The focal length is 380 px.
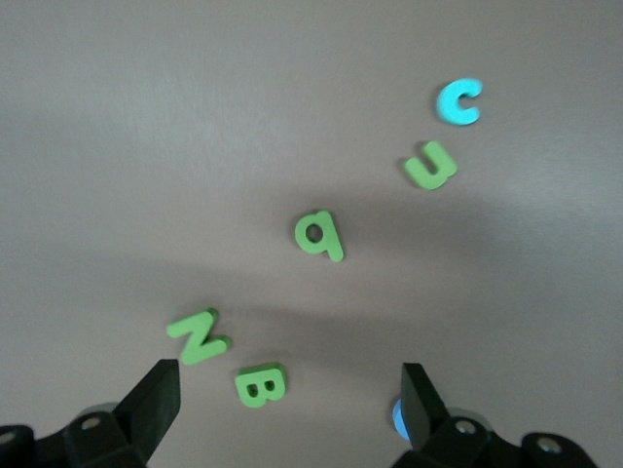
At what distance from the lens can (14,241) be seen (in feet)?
0.77

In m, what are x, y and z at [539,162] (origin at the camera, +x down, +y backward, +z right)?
(-0.046, -0.228, 0.137)

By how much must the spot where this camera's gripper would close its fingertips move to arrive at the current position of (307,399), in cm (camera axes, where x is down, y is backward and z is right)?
(4.6, -9.0, 0.5)

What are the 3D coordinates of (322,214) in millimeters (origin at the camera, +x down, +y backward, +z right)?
(-14, -226, 5)

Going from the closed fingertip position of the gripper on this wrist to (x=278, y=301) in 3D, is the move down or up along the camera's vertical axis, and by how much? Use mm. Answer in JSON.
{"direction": "up", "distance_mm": 21}

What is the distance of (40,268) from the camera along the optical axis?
0.24 m

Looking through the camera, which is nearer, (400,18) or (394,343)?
(400,18)

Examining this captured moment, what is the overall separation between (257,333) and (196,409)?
2.77 inches

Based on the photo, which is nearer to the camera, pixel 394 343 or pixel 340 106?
pixel 340 106

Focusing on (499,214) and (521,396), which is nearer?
(499,214)

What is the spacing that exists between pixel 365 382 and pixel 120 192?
199mm

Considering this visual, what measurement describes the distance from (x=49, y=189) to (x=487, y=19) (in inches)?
11.01

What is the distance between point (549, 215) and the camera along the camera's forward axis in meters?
0.23

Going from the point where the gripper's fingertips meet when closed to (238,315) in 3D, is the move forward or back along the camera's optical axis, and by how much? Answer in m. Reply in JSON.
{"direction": "forward", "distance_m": 0.080}

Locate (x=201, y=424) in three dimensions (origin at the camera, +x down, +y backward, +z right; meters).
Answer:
(0.128, -0.258, -0.078)

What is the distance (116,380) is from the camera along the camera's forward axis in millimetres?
252

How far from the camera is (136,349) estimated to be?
0.25m

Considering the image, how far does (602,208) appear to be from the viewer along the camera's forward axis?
9.14 inches

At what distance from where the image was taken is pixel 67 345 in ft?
0.81

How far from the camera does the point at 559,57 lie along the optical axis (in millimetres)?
217

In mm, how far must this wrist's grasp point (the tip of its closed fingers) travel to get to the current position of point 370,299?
94

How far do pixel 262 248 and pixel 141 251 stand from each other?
0.251 ft

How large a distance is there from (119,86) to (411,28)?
6.82 inches

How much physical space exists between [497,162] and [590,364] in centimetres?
15.1

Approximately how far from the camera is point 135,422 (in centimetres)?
11.6
